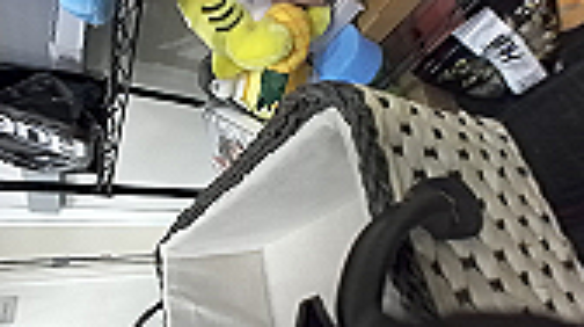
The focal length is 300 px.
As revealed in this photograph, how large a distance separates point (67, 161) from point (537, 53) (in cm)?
98.3

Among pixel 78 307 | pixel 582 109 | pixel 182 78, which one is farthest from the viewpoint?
pixel 78 307

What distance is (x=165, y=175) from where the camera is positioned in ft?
4.45

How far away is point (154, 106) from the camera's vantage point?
106.5 cm

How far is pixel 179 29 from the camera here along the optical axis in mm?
824

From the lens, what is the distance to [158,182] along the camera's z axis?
1.38 metres

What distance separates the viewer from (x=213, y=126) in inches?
30.03

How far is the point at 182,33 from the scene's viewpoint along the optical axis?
0.84 meters

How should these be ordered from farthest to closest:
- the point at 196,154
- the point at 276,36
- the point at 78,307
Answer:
the point at 78,307 > the point at 196,154 > the point at 276,36

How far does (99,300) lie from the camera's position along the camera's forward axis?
8.130 ft

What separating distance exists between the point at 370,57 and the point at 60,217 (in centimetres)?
176.9

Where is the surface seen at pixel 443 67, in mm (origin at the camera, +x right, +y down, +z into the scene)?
(328, -202, 622)

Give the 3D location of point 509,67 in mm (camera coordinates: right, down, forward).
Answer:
(469, -205, 627)

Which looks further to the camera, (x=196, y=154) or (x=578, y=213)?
(x=196, y=154)

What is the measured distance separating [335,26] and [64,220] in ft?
5.71

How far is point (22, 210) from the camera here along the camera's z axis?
1493 millimetres

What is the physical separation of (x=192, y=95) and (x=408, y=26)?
71.3 cm

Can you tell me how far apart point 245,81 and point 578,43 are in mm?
717

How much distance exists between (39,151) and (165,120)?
1.763 feet

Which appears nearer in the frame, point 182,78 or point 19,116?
point 19,116

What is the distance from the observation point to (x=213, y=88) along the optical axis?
667mm

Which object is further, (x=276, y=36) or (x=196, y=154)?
(x=196, y=154)

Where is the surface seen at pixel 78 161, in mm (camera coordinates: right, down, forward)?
(-430, -9, 632)
